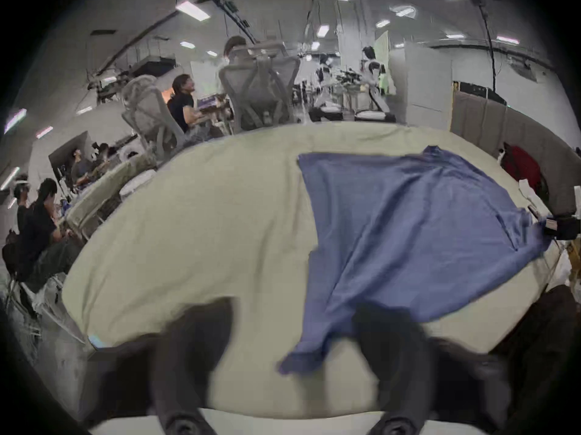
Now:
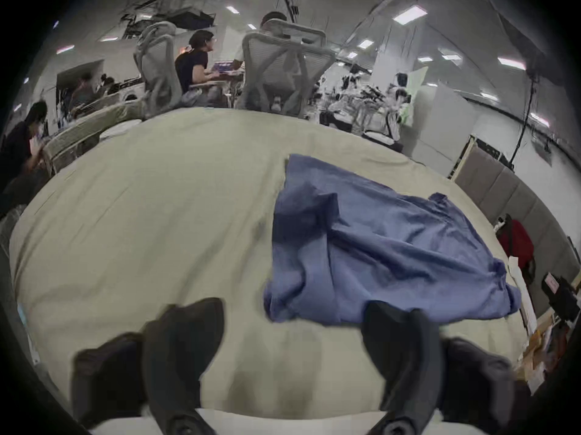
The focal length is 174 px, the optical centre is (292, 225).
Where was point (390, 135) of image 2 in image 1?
[379, 109]
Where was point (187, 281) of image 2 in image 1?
[262, 245]
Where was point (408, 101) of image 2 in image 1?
[383, 71]
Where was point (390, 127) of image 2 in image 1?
[377, 101]
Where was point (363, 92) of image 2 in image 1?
[339, 77]
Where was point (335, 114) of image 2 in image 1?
[323, 107]
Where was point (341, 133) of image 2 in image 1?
[334, 123]
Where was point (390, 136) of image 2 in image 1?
[379, 110]
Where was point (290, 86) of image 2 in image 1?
[273, 97]
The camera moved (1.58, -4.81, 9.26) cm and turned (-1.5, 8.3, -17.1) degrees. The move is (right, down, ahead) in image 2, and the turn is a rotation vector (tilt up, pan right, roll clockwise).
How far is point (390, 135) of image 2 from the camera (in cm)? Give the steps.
Match in image 1: (379, 109)
Lens distortion: too large to triangulate
Estimated depth ≈ 241.1 cm
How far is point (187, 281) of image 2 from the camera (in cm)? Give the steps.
Match in image 1: (262, 245)
Lens distortion: too large to triangulate
Estimated depth ≈ 13.6 cm
